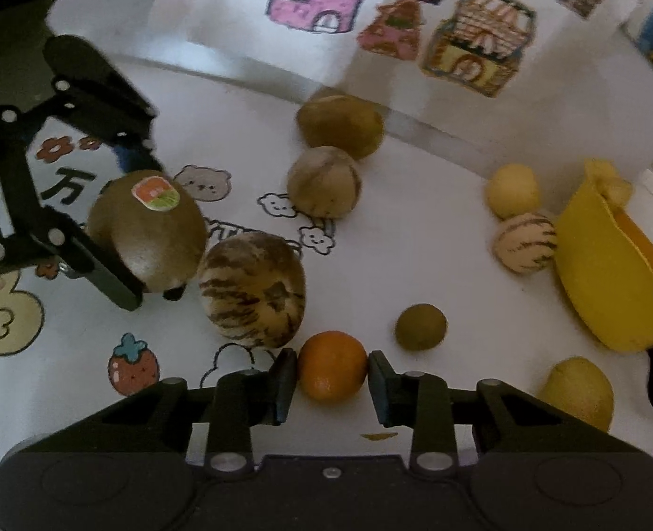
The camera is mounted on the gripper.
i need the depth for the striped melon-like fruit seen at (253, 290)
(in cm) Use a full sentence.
Relative to the camera, the striped melon-like fruit seen at (253, 290) sits at a depth of 14 cm.
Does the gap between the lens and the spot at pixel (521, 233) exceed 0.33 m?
No.
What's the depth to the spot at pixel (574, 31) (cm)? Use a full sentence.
Measured from the camera, the spot at pixel (574, 31) is 20 cm away.
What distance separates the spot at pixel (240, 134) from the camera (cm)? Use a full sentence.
The distance from the camera to the spot at pixel (240, 134) is 25 cm.
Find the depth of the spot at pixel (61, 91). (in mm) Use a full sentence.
The camera sees the spot at pixel (61, 91) at a depth of 121 mm.
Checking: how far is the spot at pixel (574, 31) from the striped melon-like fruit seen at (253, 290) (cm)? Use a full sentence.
Taking depth into account, the spot at pixel (574, 31) and the striped melon-like fruit seen at (253, 290) are 34 cm apart.
